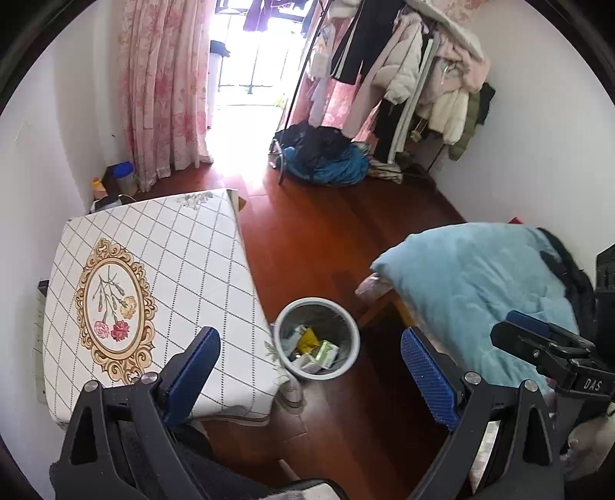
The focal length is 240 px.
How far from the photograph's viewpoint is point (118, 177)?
93.5 cm

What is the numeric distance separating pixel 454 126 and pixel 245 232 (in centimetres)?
144.2

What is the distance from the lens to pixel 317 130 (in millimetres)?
1344

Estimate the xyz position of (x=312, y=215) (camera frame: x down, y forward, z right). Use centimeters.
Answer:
(-26.5, 132.3, 1.3)

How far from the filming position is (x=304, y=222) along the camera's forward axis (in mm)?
1275

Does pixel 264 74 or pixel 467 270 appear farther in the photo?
pixel 264 74

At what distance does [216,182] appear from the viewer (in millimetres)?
1311

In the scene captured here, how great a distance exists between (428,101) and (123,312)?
71.46 inches

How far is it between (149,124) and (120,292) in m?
1.003

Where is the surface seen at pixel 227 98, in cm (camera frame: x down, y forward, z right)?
(-188.7, 213.6, -95.7)

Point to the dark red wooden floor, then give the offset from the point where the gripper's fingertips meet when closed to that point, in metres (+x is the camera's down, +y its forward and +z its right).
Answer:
(346, 239), offset (-0.160, 1.149, 0.199)

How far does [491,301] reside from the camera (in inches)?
19.90

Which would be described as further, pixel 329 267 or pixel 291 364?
pixel 329 267

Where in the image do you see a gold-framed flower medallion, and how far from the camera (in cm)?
[117, 309], 36.8 cm

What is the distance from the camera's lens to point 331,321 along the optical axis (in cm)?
74.1

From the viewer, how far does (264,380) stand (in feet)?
1.260

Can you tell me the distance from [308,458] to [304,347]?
0.425 m

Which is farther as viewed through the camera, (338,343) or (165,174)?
(165,174)

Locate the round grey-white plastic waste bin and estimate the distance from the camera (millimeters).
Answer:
(348, 327), 692 millimeters

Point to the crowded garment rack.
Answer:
[415, 65]

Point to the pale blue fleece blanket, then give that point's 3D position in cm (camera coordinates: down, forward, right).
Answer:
(481, 277), at (4.3, 53.4, 47.7)

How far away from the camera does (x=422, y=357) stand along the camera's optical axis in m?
0.088

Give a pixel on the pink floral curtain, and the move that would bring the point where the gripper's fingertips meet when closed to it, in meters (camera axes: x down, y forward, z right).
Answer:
[165, 89], offset (-0.942, 0.684, -0.757)
